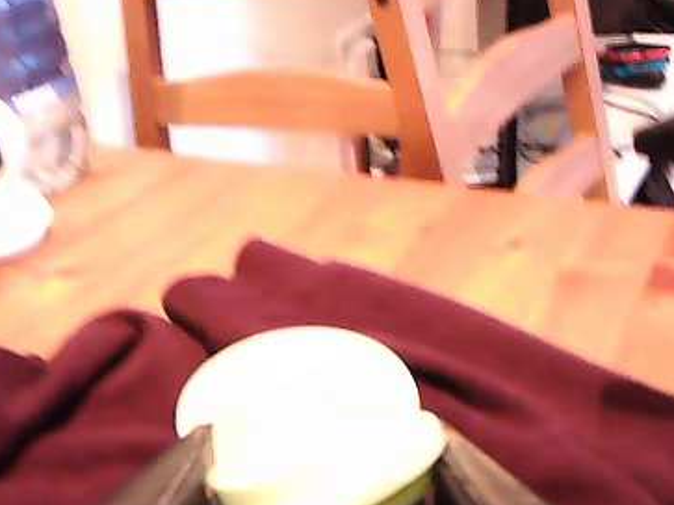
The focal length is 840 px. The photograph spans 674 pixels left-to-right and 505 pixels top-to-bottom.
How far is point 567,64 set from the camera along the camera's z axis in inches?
33.83

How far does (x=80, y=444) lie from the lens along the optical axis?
38.8 cm

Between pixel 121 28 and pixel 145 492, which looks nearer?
pixel 145 492

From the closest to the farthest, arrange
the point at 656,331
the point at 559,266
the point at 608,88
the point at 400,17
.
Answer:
the point at 656,331 → the point at 559,266 → the point at 400,17 → the point at 608,88

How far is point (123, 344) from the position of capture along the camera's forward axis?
444 millimetres

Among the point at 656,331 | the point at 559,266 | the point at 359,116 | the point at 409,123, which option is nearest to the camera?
the point at 656,331

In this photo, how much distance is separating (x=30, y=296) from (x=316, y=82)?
0.37 meters

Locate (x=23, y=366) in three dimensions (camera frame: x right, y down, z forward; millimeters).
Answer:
(-157, 57, 409)

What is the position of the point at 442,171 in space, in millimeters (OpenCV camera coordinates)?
(84, -65, 677)

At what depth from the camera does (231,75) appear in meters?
0.83

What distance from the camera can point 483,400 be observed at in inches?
14.53

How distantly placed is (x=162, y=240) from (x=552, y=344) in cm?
29.2

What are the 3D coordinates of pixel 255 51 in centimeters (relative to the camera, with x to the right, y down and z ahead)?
(-10.2, -25.1, 104.3)

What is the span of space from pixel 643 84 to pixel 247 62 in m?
1.00

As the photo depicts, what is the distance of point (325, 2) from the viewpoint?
119.8 cm

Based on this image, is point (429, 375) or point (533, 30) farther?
point (533, 30)

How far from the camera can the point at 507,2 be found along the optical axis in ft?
3.43

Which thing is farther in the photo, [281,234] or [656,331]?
[281,234]

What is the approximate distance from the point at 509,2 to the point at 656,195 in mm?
620

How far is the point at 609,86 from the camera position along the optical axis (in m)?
1.74

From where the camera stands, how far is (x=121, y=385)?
421 millimetres

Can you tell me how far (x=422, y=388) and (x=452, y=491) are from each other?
27.5cm

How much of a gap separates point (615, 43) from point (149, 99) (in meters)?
1.32
